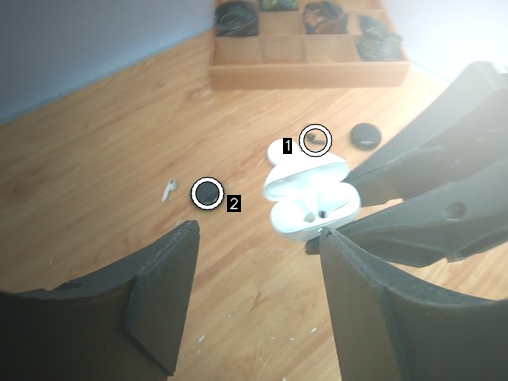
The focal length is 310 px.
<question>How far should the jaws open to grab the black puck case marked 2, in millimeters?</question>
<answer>49</answer>
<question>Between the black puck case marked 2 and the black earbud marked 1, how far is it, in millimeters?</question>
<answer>192</answer>
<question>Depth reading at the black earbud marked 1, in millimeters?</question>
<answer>490</answer>
